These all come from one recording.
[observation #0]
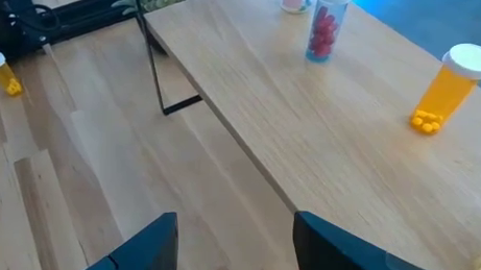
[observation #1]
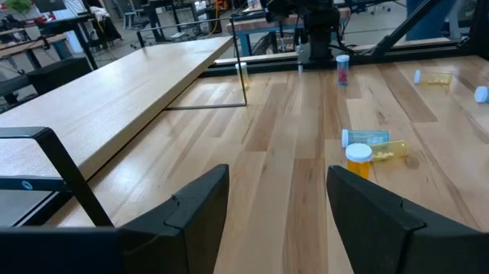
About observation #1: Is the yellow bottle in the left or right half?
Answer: right
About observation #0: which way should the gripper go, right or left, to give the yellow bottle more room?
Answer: left
